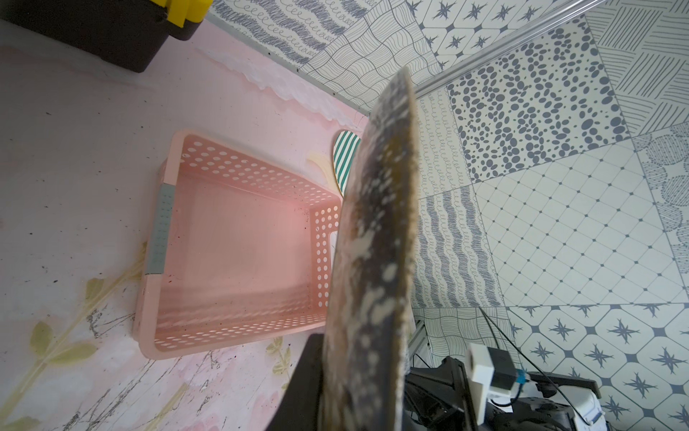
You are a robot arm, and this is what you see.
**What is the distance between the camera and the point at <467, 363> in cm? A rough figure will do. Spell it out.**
Thirty-two centimetres

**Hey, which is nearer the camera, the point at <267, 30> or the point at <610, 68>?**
The point at <267, 30>

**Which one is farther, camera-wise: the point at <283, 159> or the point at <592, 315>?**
The point at <592, 315>

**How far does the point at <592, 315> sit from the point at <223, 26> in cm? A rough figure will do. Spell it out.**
One hundred two centimetres

